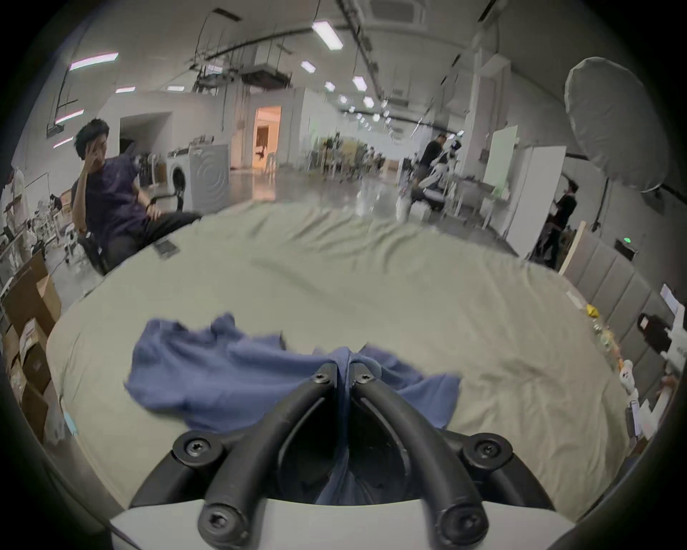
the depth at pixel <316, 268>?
Measured from the camera, pixel <316, 268> is 521 mm away.
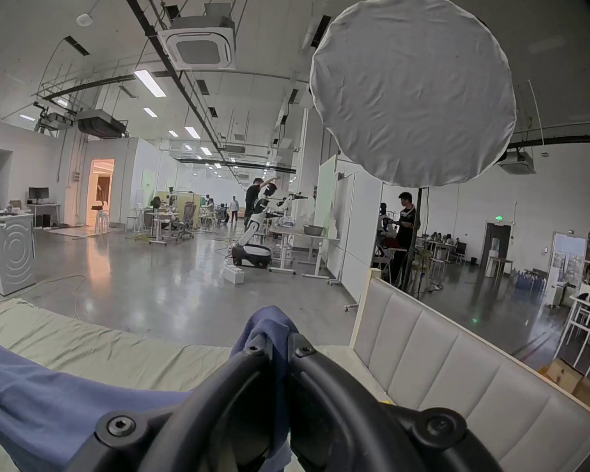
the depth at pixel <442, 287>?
Measured from the camera, pixel <442, 287> is 3959 mm away.
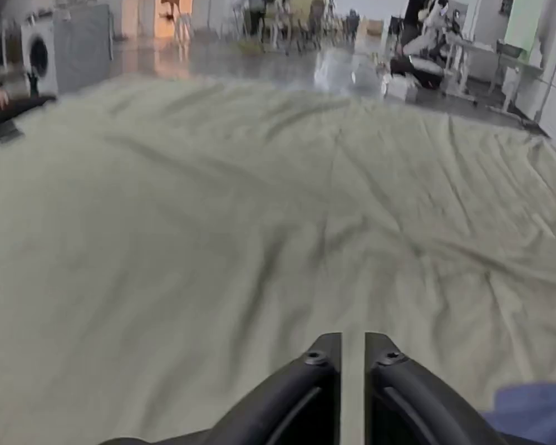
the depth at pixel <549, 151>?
Measured from the camera, pixel <549, 151> is 704 mm away.
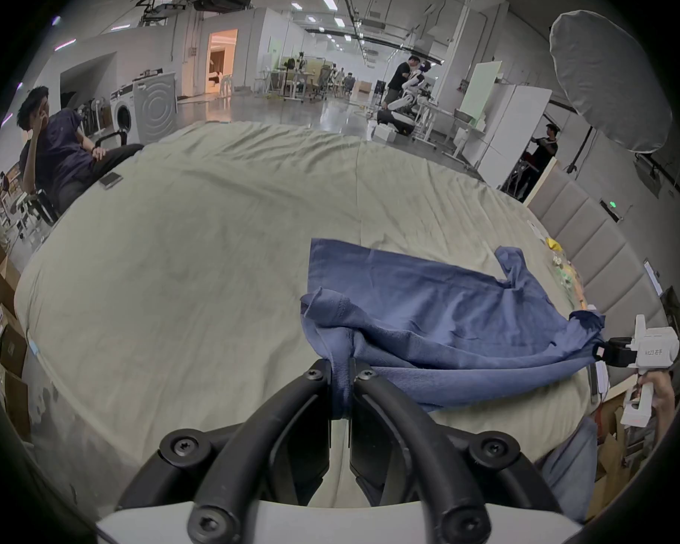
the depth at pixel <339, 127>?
Measured from the camera, pixel <339, 127> is 2782 mm away.
